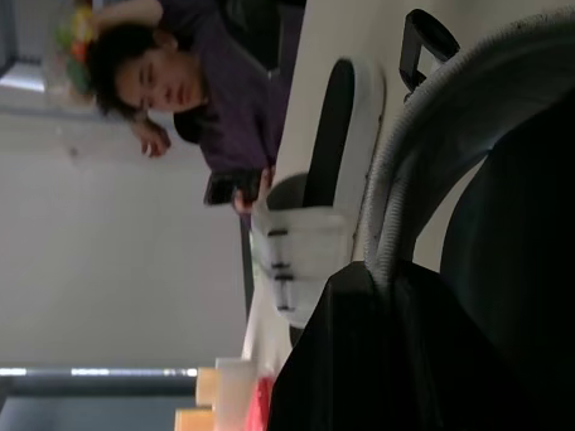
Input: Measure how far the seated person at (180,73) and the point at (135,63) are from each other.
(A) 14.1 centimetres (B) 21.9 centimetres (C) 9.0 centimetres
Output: (C)
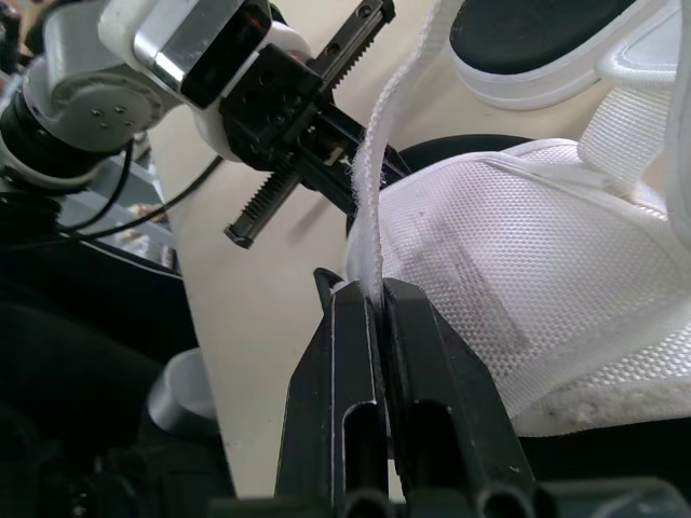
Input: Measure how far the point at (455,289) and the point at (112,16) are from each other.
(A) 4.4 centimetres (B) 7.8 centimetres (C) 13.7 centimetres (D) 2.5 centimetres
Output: (C)
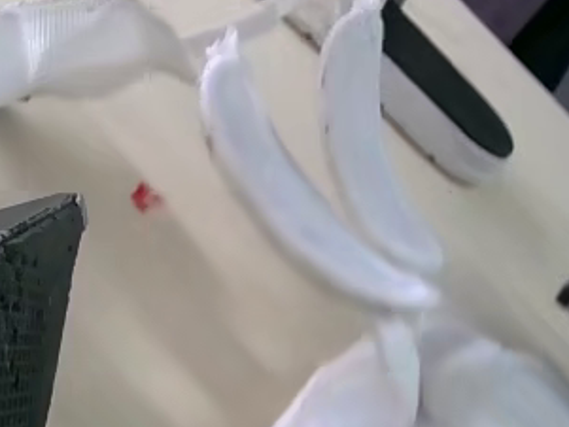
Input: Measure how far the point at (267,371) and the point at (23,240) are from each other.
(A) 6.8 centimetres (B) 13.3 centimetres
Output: (B)
